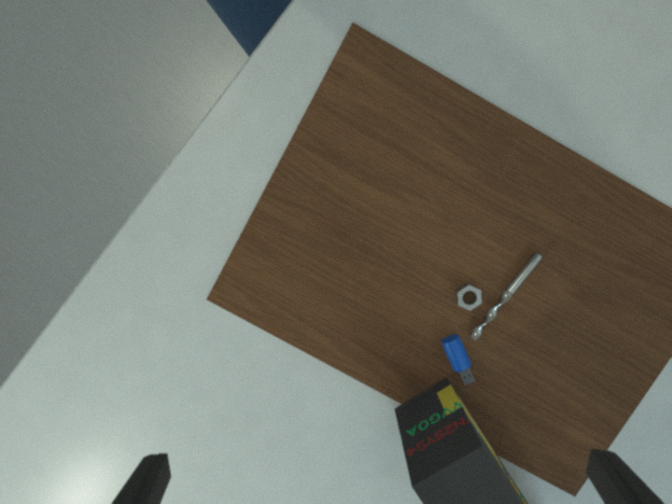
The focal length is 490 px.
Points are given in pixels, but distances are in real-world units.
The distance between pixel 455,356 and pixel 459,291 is 45 millimeters.
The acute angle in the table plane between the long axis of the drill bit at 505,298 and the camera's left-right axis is 54 degrees.
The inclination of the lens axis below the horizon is 82 degrees.
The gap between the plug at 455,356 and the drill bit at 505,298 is 8 millimeters.
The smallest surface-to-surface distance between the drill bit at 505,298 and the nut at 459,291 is 9 millimeters.
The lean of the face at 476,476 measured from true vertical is 90 degrees.
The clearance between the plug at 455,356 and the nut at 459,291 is 20 millimeters.
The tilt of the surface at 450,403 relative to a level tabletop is 90 degrees.
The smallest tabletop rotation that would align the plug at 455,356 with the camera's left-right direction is 65 degrees.
